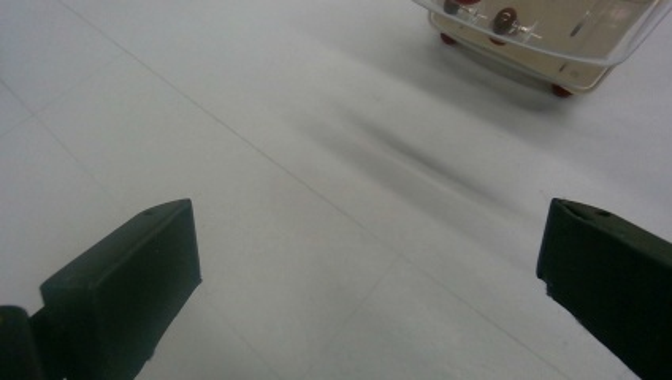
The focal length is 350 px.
[request] Which lies at a shorter distance from the camera: the point at x=541, y=62 or the point at x=471, y=312?
[reply] the point at x=471, y=312
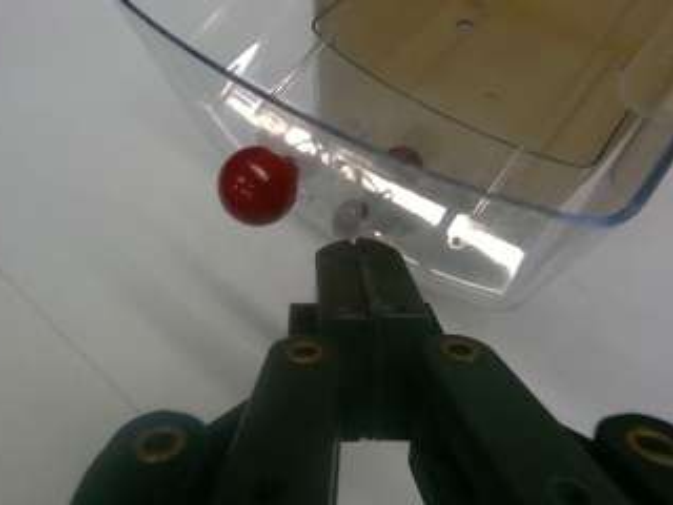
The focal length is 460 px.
[request] Which lies at a shorter distance from the camera: the point at x=181, y=251 or the point at x=62, y=135?
[reply] the point at x=181, y=251
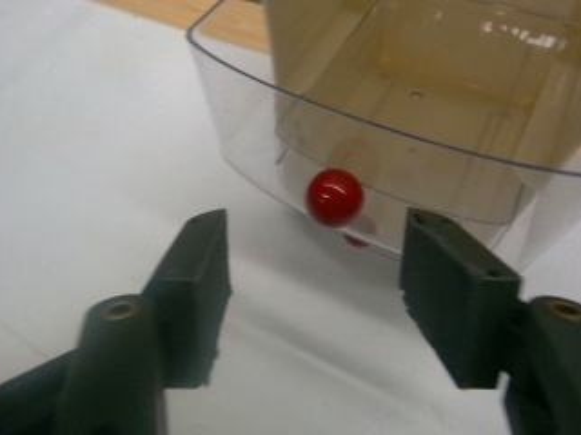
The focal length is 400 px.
[request] Which lies at a shorter distance from the camera: the point at x=175, y=82 or the point at x=469, y=410?
[reply] the point at x=469, y=410
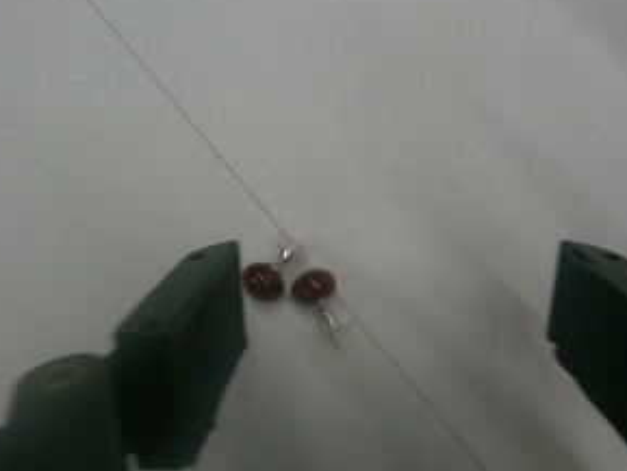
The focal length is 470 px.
[request] Which lies at a shorter distance from the camera: the point at x=5, y=59 or the point at x=326, y=411?
[reply] the point at x=326, y=411
